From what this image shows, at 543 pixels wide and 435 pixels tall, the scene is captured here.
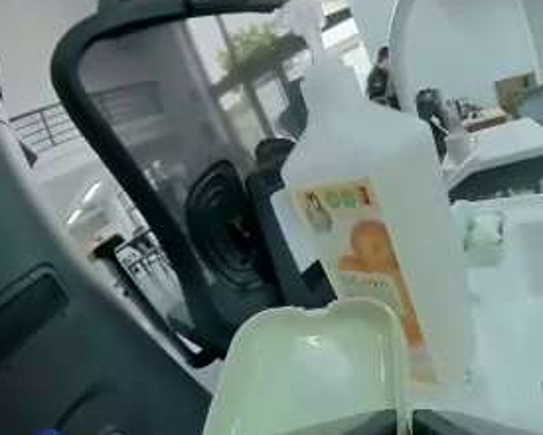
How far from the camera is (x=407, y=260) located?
0.155 m

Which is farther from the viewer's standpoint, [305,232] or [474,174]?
[474,174]

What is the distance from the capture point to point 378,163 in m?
0.147

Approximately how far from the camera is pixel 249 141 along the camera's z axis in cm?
63.3

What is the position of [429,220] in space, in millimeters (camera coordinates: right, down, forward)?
(88, 0, 155)

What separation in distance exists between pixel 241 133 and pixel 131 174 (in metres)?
0.218

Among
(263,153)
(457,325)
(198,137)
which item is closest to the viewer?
(457,325)

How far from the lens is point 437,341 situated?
169 mm

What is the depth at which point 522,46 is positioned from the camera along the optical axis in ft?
9.921

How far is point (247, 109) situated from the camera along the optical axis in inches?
24.19

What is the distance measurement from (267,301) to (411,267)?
1.673ft

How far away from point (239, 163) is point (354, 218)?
490 millimetres

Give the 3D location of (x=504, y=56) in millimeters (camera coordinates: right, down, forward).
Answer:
(3016, -2526, 3221)

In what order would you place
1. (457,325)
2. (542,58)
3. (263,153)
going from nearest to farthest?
(457,325), (263,153), (542,58)

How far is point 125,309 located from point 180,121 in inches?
12.12

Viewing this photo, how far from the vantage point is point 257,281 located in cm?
65.0

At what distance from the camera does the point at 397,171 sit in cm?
14.7

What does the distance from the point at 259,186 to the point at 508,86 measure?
4.605 metres

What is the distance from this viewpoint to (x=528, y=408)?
23.6cm

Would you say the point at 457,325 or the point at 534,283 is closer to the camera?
the point at 457,325

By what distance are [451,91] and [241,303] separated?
465.3 centimetres

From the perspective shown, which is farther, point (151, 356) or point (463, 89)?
point (463, 89)

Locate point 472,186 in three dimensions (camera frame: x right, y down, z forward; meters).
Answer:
(0.656, -0.128, 0.853)
